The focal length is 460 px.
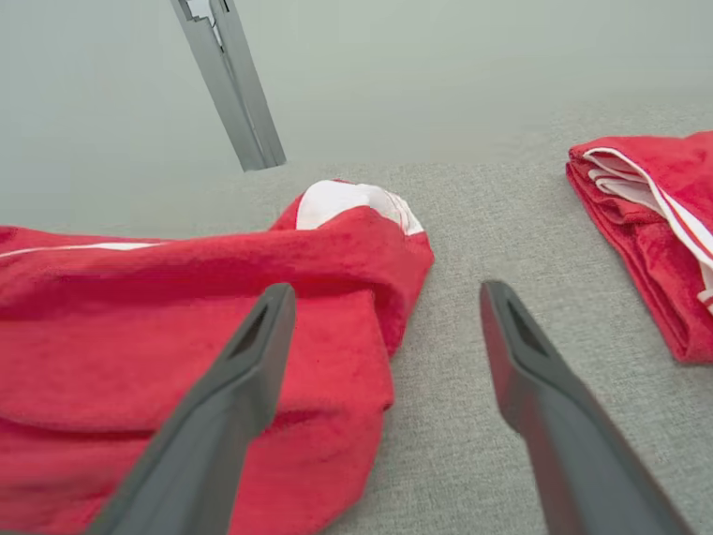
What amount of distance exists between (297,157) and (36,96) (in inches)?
15.50

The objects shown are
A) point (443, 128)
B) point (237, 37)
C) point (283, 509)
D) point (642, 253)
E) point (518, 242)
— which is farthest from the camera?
point (443, 128)

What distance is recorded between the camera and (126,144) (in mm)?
733

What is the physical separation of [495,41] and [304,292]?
0.601m

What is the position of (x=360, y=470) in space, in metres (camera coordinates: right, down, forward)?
(0.001, 0.081, 0.185)

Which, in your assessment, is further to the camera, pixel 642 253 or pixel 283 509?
pixel 642 253

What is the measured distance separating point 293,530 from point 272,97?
64.1cm

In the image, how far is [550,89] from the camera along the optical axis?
27.50 inches

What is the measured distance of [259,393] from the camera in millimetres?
84

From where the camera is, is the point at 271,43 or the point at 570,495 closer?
the point at 570,495

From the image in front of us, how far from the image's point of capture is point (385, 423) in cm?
20.3

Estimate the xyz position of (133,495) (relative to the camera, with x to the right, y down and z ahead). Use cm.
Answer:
(-2.9, 3.0, 6.1)

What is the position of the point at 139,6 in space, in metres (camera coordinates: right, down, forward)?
(-0.292, -0.351, 0.614)

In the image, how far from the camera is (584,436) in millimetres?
72

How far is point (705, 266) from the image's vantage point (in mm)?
214

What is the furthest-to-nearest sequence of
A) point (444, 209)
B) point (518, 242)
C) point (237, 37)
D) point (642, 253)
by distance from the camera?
point (237, 37) > point (444, 209) > point (518, 242) > point (642, 253)

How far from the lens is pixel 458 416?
0.200 metres

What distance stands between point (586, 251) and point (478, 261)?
0.060m

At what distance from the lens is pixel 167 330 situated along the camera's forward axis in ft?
0.669

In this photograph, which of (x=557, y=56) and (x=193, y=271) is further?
(x=557, y=56)

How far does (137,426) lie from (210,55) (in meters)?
0.610

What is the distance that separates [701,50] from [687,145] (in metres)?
0.563

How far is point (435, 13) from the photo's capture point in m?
0.629
